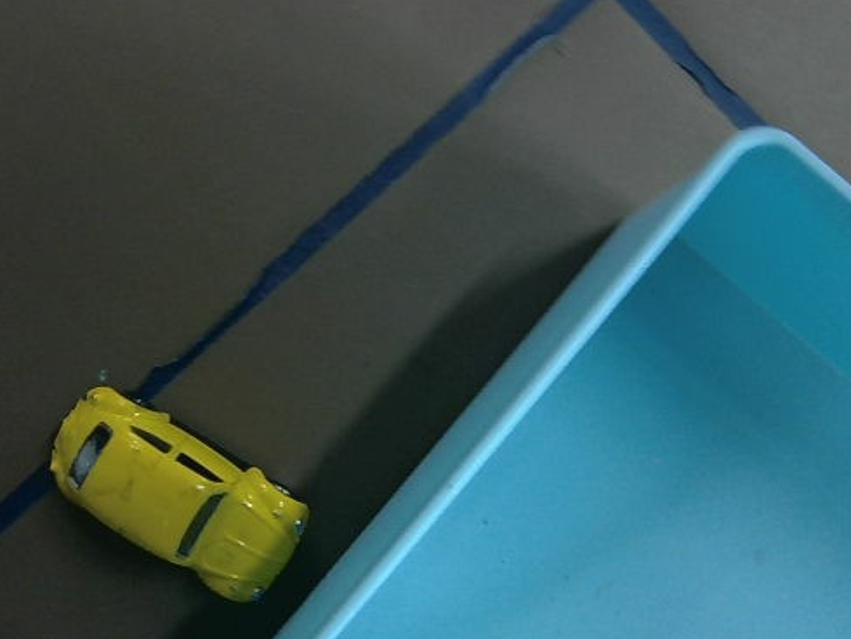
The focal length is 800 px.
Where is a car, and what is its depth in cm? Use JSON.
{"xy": [205, 511], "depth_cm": 31.2}
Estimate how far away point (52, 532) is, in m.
0.34
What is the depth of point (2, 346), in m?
0.34
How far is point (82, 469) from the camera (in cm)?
31.4
